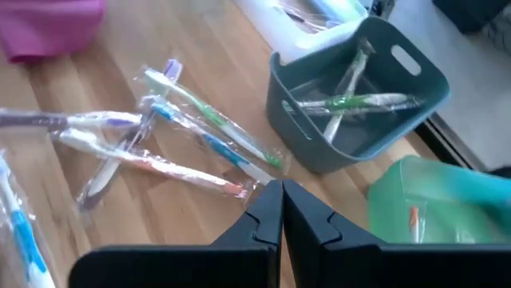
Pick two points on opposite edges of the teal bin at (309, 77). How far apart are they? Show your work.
True size ≈ 21.5 cm
Opposite edges: (272, 124), (433, 64)
Size in pixels = √((433 − 272)² + (124 − 64)²) = 172 px
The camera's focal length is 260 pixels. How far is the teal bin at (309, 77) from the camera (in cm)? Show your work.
Depth = focal length × true size / size in pixels = 260 × 21.5 / 172 = 32.5 cm
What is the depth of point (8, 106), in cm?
25.6
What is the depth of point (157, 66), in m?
0.32
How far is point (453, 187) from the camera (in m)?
0.30
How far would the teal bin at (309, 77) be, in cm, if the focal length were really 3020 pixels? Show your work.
Depth = focal length × true size / size in pixels = 3020 × 21.5 / 172 = 377.5 cm
